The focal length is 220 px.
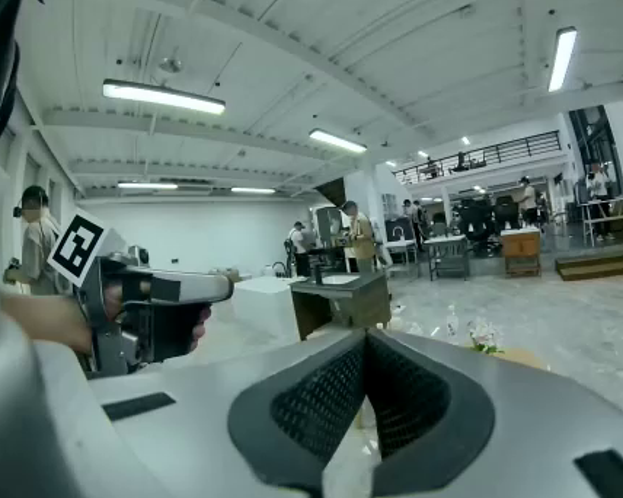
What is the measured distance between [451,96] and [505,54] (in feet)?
3.260

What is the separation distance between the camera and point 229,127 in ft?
9.683

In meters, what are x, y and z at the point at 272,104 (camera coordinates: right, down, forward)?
(-0.567, -1.787, 2.487)

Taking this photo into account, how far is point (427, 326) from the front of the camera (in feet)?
6.884

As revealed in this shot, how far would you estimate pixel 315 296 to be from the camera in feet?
7.449

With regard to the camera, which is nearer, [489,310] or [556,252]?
[489,310]

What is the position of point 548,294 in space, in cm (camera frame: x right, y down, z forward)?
(272.5, 66.3, 165.7)

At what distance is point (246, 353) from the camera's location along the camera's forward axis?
245.7 centimetres

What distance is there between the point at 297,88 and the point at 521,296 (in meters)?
3.739

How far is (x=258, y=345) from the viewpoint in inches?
102.05

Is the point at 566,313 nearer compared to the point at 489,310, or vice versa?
the point at 566,313

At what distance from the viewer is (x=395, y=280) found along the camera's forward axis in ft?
14.007

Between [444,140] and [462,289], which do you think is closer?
[462,289]

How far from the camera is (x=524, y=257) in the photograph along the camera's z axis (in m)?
2.332

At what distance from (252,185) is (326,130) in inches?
107.44

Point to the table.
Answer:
[527, 360]

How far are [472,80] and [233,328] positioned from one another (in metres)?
4.758

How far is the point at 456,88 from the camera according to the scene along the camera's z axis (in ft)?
6.459
